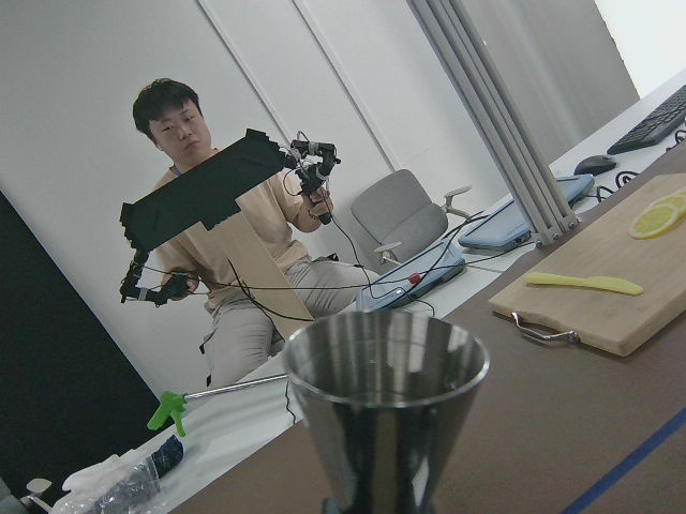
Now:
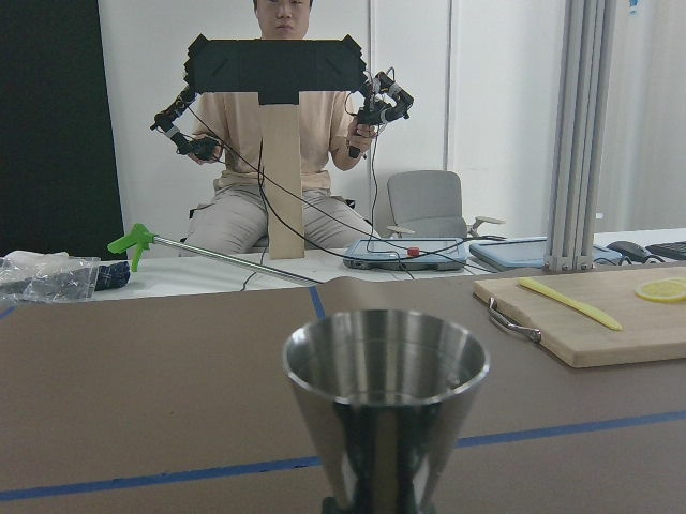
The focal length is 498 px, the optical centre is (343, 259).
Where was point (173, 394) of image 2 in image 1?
out of view
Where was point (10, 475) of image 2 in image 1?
out of view
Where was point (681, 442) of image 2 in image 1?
out of view
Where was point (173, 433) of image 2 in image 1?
out of view
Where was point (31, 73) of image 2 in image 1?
out of view
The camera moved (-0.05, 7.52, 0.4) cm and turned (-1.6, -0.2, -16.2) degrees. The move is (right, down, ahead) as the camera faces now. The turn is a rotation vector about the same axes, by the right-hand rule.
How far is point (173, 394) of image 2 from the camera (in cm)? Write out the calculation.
Same point in image 1: out of view, so can't triangulate
Depth by eye ≈ 43.3 cm
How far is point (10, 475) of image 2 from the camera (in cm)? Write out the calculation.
Same point in image 1: out of view, so can't triangulate
Depth by eye ≈ 33.1 cm
